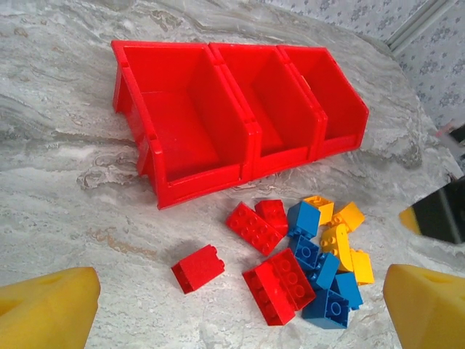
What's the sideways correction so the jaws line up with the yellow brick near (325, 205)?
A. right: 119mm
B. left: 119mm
A.
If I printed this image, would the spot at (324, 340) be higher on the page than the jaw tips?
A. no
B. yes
A.
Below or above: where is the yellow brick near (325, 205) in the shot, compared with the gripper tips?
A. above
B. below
A.
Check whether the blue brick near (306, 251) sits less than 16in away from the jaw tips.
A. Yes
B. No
A.
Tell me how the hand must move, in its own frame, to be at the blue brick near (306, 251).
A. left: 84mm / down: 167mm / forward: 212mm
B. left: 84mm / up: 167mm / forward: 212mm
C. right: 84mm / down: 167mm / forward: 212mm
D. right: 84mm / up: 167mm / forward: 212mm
C.
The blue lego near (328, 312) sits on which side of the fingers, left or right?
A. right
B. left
A.
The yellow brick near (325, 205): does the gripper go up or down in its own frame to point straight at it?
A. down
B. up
A.
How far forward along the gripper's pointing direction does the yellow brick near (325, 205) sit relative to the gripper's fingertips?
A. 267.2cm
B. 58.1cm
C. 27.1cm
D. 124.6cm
C.
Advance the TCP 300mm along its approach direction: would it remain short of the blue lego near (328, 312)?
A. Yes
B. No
B.
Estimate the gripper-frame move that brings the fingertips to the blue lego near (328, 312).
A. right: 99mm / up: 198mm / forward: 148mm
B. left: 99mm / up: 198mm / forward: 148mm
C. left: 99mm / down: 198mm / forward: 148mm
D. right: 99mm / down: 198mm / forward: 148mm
D.
